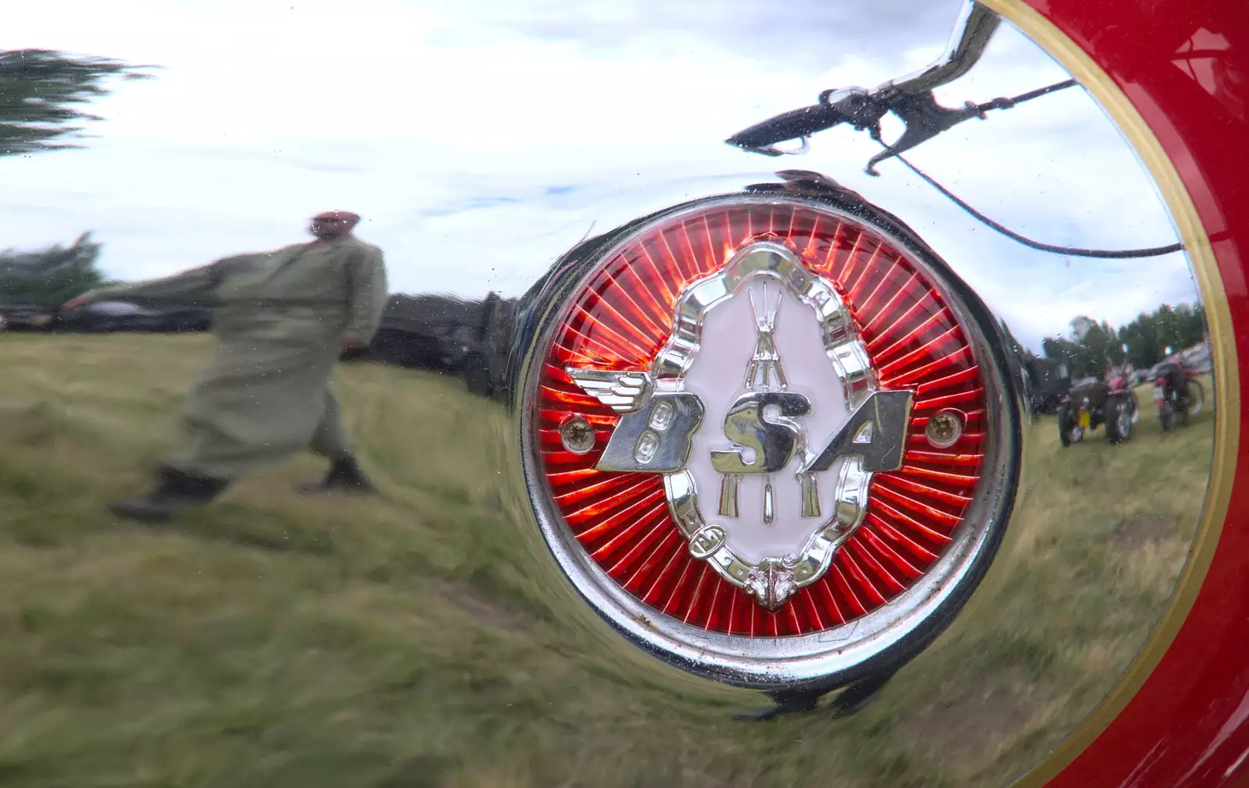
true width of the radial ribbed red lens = 80 millimetres
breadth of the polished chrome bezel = 91 millimetres
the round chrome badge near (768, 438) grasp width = 91 millimetres
